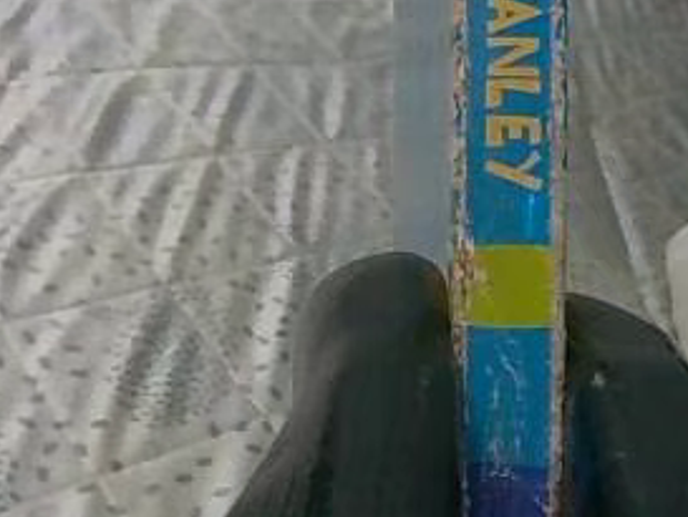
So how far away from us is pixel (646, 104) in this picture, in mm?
Approx. 960 mm.
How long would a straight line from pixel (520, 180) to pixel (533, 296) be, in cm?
Approx. 0.9 cm.
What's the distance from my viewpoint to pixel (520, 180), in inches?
Approx. 3.0 in.
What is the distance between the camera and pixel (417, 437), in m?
Approx. 0.067 m.
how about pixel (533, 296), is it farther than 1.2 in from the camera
Yes.
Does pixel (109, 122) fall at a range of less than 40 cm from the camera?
No.
